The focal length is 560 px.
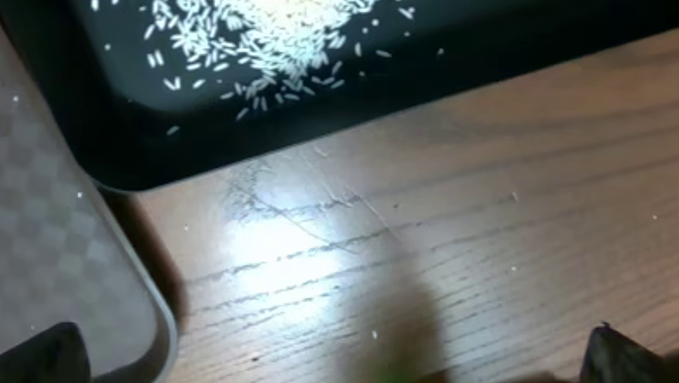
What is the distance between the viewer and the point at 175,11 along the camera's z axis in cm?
24.7

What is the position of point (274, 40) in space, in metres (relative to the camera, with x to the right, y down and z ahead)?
(-0.029, -0.068, 0.251)

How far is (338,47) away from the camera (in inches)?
9.95

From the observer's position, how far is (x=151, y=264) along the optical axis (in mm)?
298

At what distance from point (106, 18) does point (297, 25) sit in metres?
0.09

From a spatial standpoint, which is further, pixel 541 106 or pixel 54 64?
pixel 541 106

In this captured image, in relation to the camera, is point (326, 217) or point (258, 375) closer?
point (326, 217)

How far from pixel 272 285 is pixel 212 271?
0.108 feet

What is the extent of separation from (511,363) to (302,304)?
124 millimetres

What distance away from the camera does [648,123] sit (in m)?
0.27

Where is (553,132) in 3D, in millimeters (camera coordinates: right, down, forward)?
(103, -29, 272)

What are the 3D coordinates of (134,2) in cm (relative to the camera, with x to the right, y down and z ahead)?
(-9.2, -8.4, 24.5)

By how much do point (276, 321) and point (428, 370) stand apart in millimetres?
92

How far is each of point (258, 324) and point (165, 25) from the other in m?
0.17

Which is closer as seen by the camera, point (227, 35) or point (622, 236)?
point (227, 35)

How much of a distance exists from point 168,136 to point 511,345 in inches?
8.54

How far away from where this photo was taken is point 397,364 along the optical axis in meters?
0.32

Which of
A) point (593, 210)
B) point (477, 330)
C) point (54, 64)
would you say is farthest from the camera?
point (477, 330)

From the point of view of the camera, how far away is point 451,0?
9.68 inches

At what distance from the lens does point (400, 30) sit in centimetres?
25.1

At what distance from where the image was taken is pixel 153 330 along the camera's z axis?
312 mm

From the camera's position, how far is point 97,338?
12.35 inches

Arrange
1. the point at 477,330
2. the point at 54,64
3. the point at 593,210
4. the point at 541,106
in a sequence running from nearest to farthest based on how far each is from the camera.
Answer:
the point at 54,64
the point at 541,106
the point at 593,210
the point at 477,330
